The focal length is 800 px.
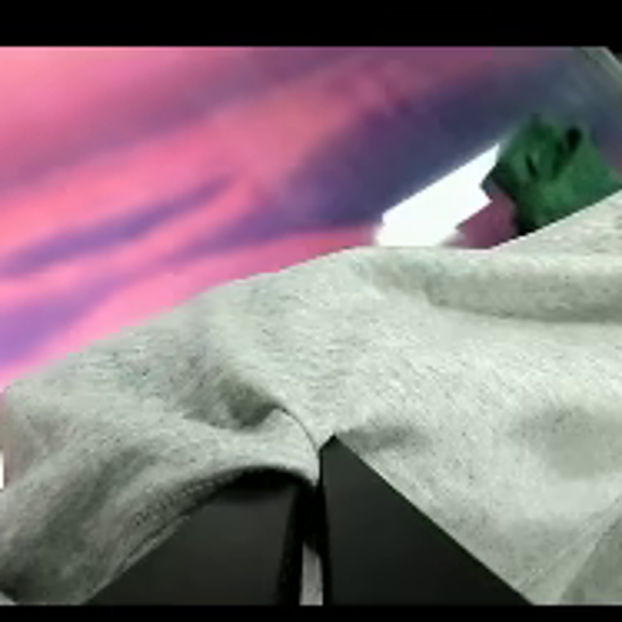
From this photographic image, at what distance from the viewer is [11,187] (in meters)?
0.624

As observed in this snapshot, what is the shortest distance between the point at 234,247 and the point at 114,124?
149 millimetres

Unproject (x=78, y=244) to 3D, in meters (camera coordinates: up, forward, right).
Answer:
(0.052, 0.622, -0.181)

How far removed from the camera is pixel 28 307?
1.916ft

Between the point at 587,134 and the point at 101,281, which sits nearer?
the point at 101,281

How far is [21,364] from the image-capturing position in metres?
0.565

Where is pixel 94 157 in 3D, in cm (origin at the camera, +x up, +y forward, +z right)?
(12.7, 66.9, -18.0)

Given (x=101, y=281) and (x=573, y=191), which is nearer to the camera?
(x=101, y=281)

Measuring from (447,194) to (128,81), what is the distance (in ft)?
1.096

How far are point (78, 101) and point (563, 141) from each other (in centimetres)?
54.1

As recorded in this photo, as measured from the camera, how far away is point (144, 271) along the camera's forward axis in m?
0.637

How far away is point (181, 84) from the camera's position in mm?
746

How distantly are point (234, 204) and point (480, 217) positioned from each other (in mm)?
275

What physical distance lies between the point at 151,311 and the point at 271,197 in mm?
168

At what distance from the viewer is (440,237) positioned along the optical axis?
2.627 feet

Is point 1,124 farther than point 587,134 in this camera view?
No

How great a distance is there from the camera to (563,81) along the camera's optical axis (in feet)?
3.260

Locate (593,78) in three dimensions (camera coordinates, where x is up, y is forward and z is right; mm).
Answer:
(294, 1021, 357)

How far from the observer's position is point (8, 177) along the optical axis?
0.625 m

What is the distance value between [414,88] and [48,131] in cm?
40.3

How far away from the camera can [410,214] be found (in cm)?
79.6
